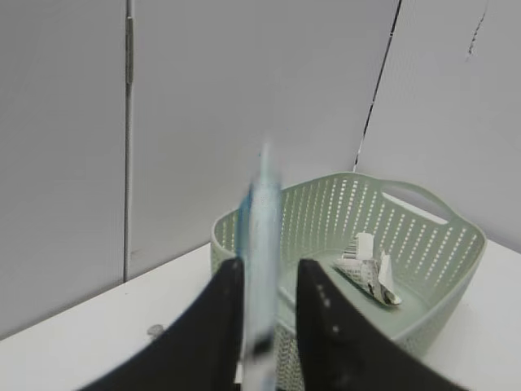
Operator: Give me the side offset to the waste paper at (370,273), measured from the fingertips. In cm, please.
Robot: 10.1 centimeters right
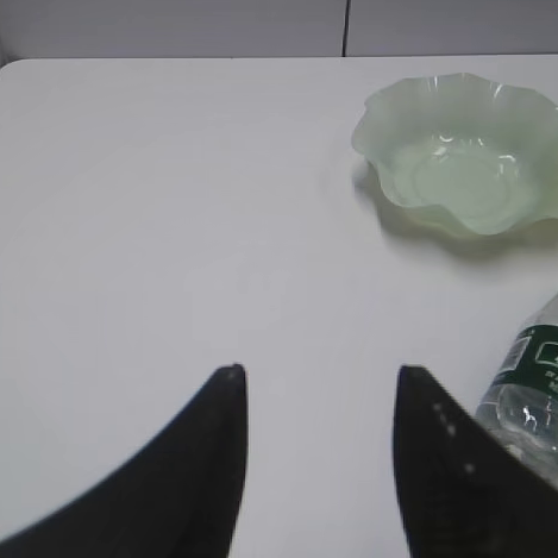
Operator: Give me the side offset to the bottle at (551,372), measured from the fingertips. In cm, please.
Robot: 13.8 centimeters right
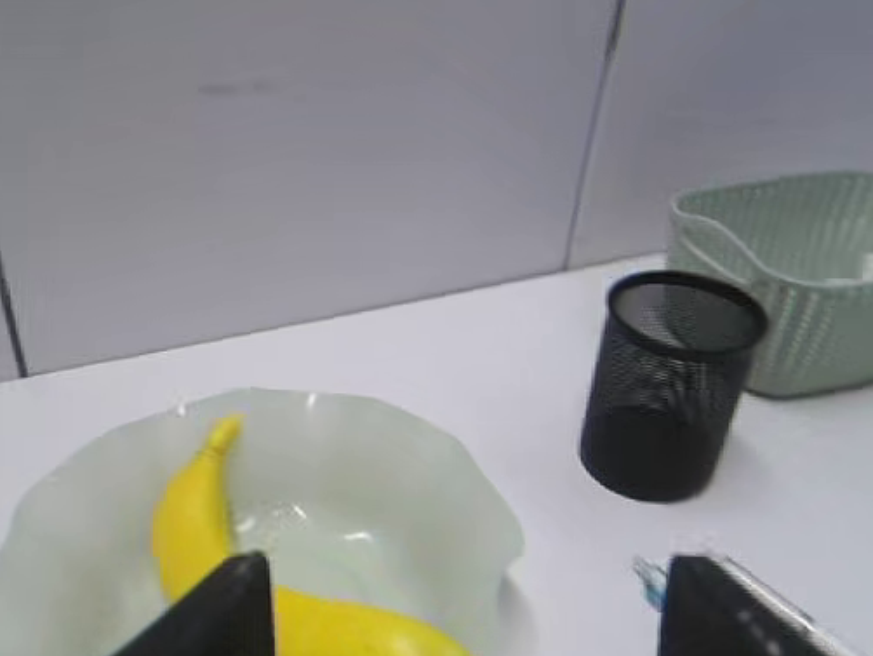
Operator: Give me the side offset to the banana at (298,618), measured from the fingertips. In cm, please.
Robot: 6.1 centimeters left
